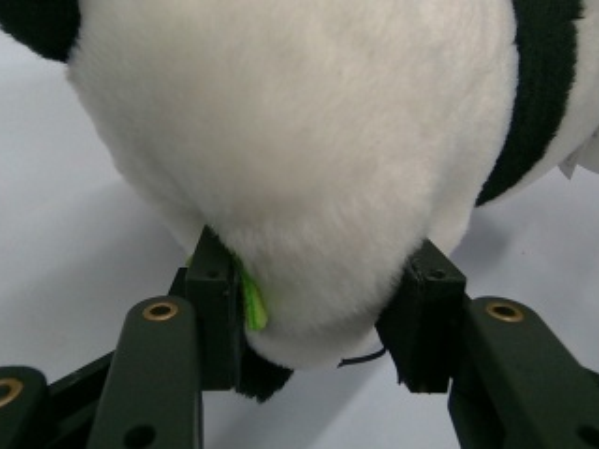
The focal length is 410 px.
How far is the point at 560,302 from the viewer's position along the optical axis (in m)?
0.241

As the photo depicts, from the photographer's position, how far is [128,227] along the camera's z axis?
0.161 metres

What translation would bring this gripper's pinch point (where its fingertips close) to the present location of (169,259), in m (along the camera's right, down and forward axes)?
(-0.054, 0.006, 0.046)

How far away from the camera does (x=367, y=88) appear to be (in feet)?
0.293

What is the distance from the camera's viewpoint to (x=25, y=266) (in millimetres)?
136

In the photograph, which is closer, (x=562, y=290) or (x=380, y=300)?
(x=380, y=300)

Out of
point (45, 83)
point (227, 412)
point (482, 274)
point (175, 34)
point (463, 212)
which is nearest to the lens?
point (175, 34)

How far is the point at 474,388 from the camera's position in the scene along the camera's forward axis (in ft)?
0.228

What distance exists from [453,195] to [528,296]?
0.553 feet

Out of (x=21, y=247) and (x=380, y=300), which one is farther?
(x=21, y=247)

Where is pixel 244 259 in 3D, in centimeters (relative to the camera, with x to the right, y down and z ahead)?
(-1.2, 0.7, 8.5)

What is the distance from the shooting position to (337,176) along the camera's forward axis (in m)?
0.092

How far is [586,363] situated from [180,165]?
0.234 metres

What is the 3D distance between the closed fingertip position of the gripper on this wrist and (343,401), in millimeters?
74

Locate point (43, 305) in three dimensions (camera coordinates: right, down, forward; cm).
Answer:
(-8.7, 2.8, 13.2)

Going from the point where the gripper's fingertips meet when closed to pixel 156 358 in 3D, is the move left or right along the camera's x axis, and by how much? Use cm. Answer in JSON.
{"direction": "left", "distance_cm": 2.2}

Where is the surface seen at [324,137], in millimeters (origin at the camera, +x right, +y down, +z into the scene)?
(5, -19, 89)

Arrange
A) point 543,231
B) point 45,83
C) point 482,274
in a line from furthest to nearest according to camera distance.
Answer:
1. point 543,231
2. point 482,274
3. point 45,83

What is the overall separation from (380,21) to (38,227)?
0.448ft

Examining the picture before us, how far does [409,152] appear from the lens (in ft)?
0.318

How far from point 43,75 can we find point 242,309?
0.173 m

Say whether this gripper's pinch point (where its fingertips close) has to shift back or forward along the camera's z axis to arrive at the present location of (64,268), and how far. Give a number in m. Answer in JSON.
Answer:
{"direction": "forward", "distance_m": 0.027}

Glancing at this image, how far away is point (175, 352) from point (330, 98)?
0.195 feet

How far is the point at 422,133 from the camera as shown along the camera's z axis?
98 millimetres

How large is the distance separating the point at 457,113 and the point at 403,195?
26 mm

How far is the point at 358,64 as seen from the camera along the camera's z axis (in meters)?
0.088
